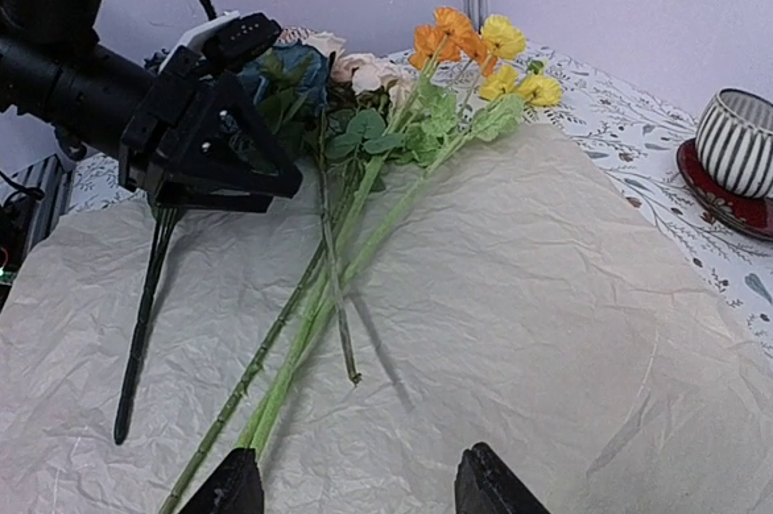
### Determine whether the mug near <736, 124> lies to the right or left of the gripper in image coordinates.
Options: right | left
right

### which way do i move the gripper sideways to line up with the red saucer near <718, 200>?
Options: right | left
right

